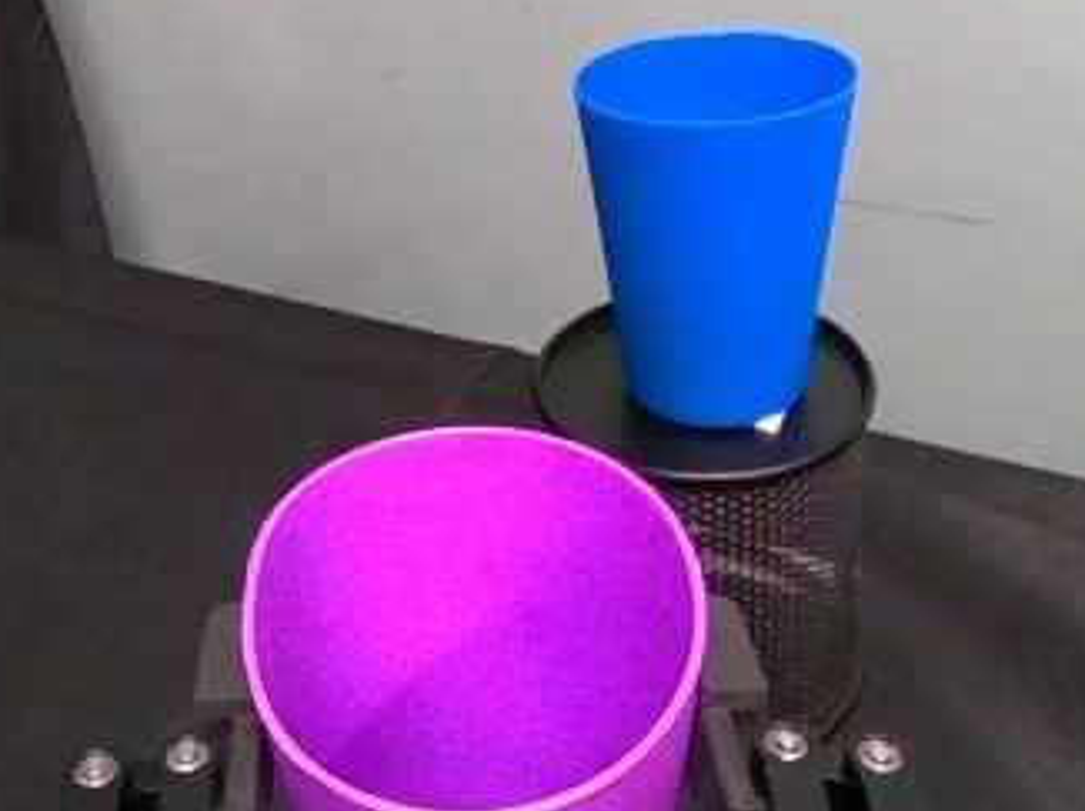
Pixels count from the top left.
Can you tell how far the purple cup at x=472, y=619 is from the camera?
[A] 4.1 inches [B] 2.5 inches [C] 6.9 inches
[C]
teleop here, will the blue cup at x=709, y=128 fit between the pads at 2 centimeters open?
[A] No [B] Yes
[A]
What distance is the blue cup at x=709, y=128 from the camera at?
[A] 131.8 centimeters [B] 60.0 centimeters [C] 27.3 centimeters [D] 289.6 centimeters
[C]
